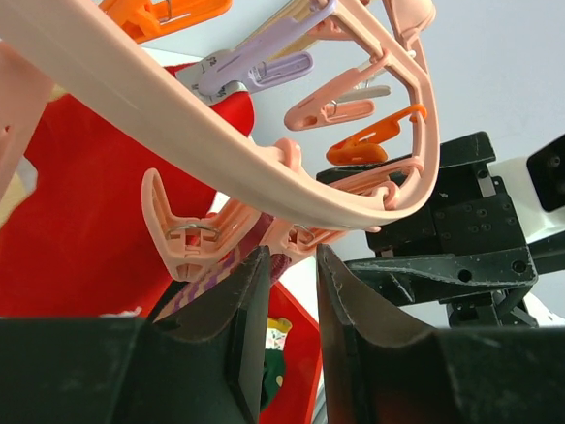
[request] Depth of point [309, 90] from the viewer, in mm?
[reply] 827mm
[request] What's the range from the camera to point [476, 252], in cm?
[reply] 24.2cm
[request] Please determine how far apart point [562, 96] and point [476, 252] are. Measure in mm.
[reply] 560mm
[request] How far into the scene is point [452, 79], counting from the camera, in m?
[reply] 0.693m
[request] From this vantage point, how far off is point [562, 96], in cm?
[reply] 62.1cm
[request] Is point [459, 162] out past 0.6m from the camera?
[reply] Nope
